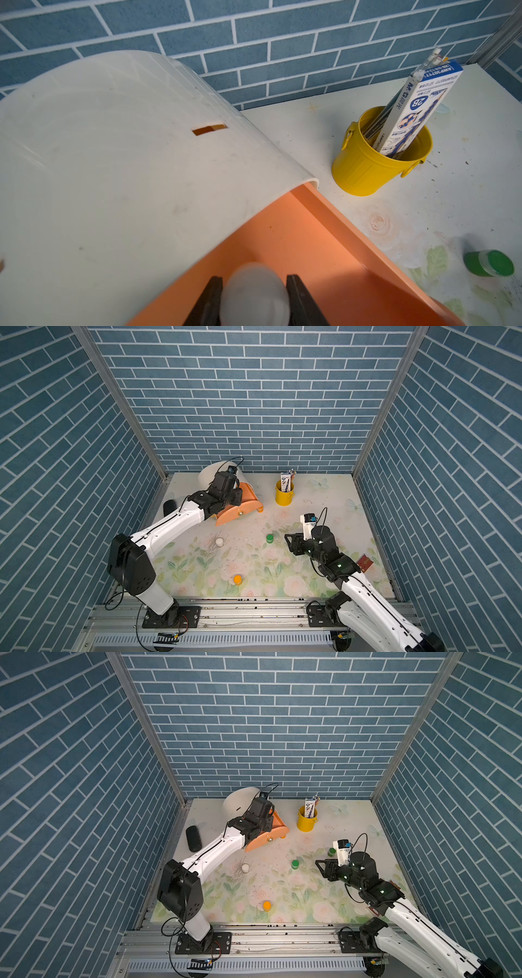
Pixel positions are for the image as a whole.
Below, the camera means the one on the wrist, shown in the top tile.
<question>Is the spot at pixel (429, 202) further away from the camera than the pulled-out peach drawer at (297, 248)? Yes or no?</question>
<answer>Yes</answer>
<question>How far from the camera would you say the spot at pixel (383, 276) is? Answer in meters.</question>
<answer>0.118 m</answer>
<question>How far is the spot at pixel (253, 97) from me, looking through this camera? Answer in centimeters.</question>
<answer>43.7 cm</answer>
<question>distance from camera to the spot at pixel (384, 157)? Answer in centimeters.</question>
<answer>24.2 cm</answer>
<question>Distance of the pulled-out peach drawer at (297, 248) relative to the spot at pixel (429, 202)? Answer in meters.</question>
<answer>0.349 m</answer>
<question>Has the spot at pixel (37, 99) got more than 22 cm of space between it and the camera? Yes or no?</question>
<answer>No</answer>
